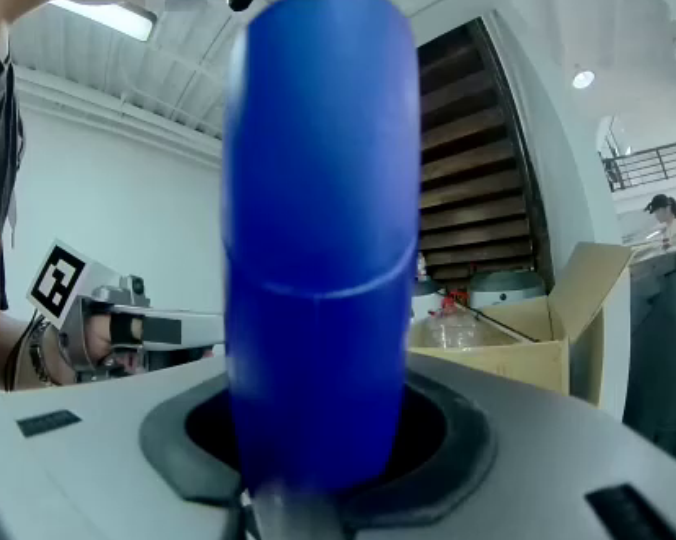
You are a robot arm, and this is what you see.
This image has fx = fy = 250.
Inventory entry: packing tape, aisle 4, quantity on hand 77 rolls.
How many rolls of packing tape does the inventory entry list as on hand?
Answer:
The entry lists 77 rolls of packing tape on hand.
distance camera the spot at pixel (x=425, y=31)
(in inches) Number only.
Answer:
37.2
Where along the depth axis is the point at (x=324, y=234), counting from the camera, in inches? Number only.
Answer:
2.0
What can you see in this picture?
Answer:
A large blue object stands upright close to the camera, with someone's hand near a gripper device bearing a black-and-white marker on the left, and an open cardboard box and dark wooden stairs behind it on the right.
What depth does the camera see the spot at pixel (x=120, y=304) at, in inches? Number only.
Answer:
7.0
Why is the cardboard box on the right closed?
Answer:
It isn't closed; it's open.
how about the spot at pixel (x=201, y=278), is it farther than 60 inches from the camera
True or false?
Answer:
true
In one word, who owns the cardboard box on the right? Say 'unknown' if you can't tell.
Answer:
Unknown
